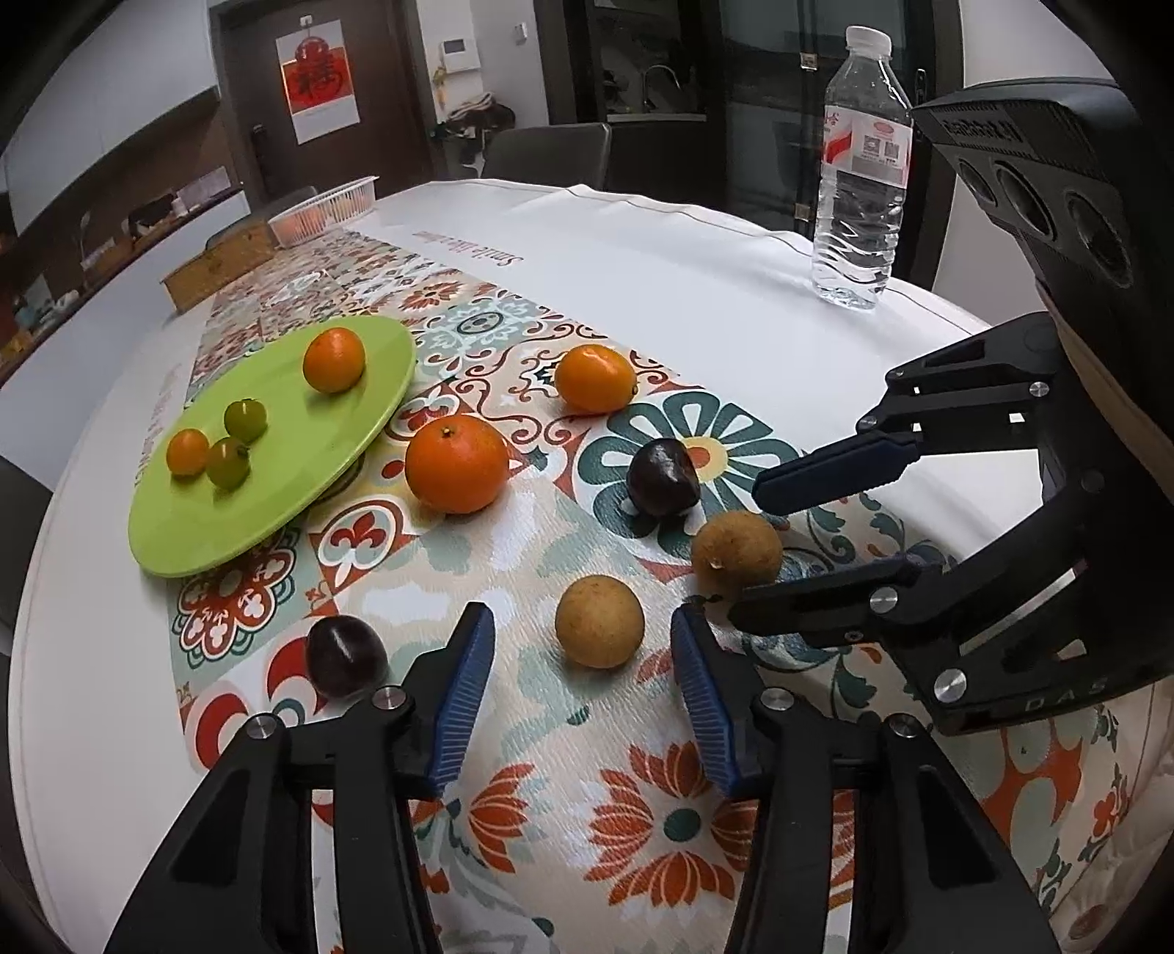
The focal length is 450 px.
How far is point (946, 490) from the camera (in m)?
0.16
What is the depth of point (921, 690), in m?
0.07
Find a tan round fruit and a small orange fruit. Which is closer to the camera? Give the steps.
Tan round fruit: pixel (596, 617), depth ≈ 11.8 cm
Small orange fruit: pixel (458, 459), depth ≈ 15.6 cm
Compare the depths: 11.8 < 15.6
Closer to the camera: tan round fruit
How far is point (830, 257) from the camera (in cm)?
25.2
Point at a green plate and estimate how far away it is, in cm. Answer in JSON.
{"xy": [205, 525], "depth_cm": 17.7}
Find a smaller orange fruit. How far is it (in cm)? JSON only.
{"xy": [332, 365], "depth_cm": 21.8}
